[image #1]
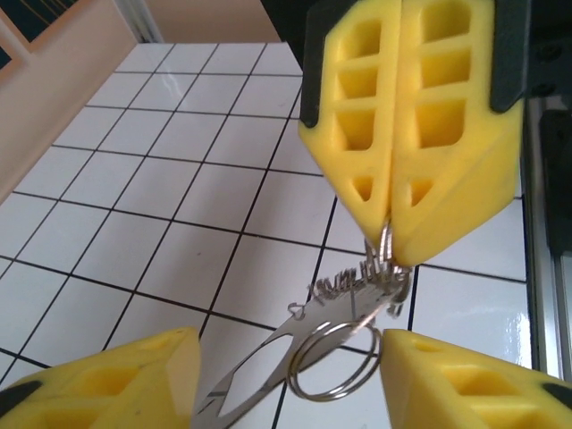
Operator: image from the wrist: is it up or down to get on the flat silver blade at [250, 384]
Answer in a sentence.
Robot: Going by the hand-eye camera, the hand must shift toward the flat silver blade at [250, 384] down.
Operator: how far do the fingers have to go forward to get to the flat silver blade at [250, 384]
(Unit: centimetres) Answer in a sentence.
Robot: The approach-axis offset between the TCP and the flat silver blade at [250, 384] is 15.5 centimetres.
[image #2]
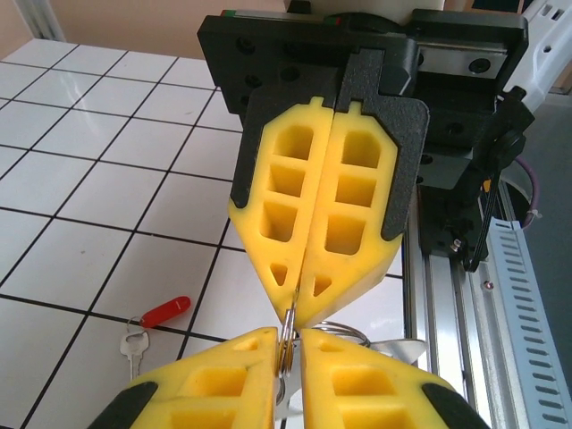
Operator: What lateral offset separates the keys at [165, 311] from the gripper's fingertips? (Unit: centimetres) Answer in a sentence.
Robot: The left-right offset of the keys at [165, 311] with respect to the end effector is 11.4 centimetres left.
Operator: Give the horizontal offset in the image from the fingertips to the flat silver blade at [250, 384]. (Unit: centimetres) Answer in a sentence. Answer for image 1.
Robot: Seen from the wrist camera, the flat silver blade at [250, 384] is offset from the fingertips by 3.4 centimetres left.
